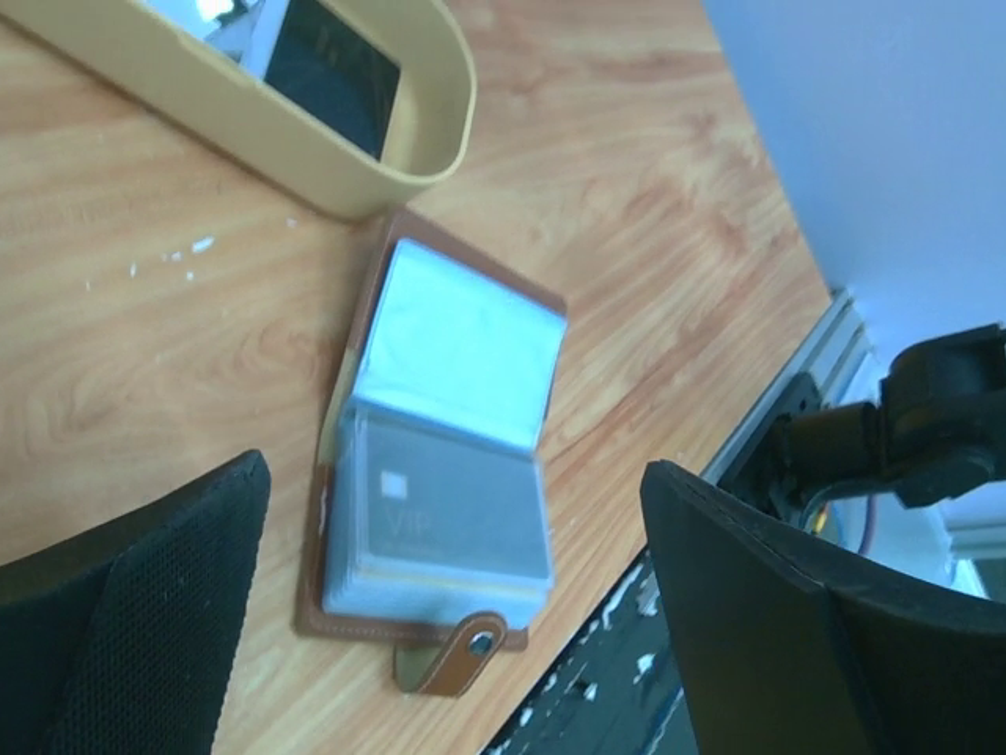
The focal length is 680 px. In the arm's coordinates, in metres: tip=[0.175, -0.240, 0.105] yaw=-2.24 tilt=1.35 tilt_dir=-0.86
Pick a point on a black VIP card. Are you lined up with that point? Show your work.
Black VIP card: pixel (329, 71)
Spot straight below the gripper: (260, 530)
Error right in the picture ≈ -0.005 m (measured in the arm's xy plane; from this camera angle, the point appears right of the landing spot)
Error up in the picture ≈ 0.184 m
Picture right, in the arm's axes = (cos(yaw), sin(yaw)) = (cos(-2.24), sin(-2.24)) = (-0.620, -0.784)
Picture up, in the arm's axes = (-sin(yaw), cos(yaw)) = (0.784, -0.620)
Move = error right · picture right + error up · picture up = -0.005 · (-0.620, -0.784) + 0.184 · (0.784, -0.620) = (0.147, -0.110) m
Target = tip + move = (0.175, -0.240) + (0.147, -0.110) = (0.322, -0.350) m
Length of the move = √(0.147² + (-0.110)²) = 0.184 m
Lined up (within 0.02 m)? 0.184 ≥ 0.02, so no
